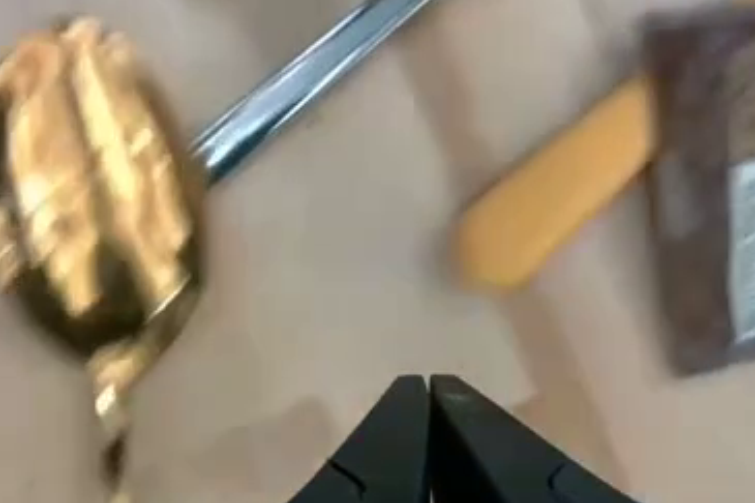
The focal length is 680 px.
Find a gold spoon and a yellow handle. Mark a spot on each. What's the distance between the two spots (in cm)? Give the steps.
Gold spoon: at (87, 174), depth ≈ 11.6 cm
Yellow handle: at (557, 189), depth ≈ 14.2 cm
Difference in the image plane ≈ 8.8 cm
Depth difference = 14.2 − 11.6 = 2.6 cm
Straight-line distance = √(difference in the image plane² + depth difference²) = √(8.8² + 2.6²) = 9.2 cm
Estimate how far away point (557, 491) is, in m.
0.070
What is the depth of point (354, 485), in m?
0.071
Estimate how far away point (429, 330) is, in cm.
14.9
